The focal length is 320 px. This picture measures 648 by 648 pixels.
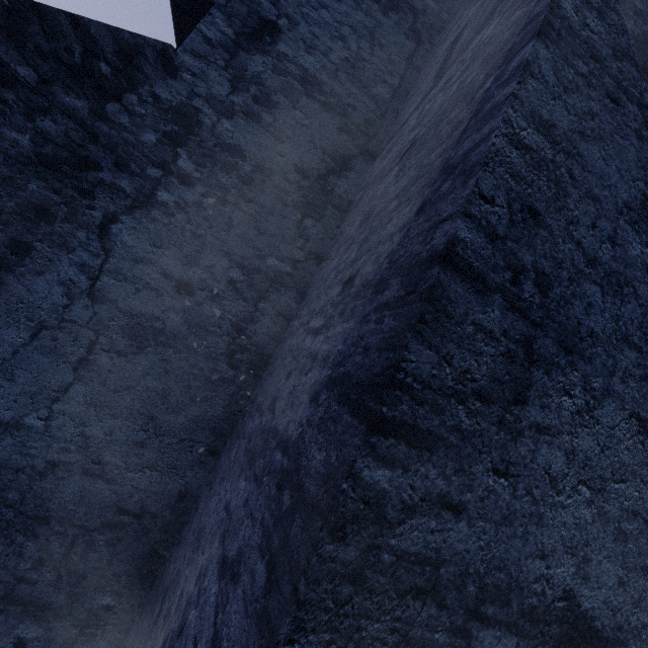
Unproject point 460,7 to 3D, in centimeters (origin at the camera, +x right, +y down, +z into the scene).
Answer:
(175, -406, 415)

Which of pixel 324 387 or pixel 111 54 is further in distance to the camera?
pixel 111 54

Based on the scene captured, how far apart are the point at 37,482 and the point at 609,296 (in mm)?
4085

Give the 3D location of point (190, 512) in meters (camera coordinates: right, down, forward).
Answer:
(-1.23, 1.75, 3.00)

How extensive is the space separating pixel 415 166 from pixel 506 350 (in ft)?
4.77

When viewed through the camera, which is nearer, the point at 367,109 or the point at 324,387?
the point at 324,387

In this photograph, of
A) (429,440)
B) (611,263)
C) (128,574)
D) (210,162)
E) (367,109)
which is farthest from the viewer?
(367,109)

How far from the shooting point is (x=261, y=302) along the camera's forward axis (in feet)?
11.2

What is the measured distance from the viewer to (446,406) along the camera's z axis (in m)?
1.07

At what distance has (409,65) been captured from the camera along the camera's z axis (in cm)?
440

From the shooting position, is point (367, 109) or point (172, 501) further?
point (367, 109)

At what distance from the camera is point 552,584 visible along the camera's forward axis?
1.14 m

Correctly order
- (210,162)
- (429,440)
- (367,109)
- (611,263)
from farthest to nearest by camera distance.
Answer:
1. (367,109)
2. (210,162)
3. (611,263)
4. (429,440)

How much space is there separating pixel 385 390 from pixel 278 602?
27.5 inches

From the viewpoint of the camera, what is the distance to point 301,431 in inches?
59.5

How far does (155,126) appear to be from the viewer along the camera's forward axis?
3268 millimetres

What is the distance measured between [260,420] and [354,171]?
10.3ft

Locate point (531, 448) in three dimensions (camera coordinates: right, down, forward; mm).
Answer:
(747, 447, 1169)

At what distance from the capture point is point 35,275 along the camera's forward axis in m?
2.83

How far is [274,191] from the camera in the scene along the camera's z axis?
3.61 meters

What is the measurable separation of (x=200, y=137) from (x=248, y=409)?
2.85 m

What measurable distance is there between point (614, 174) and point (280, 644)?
2183mm

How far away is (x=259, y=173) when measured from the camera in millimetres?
3574
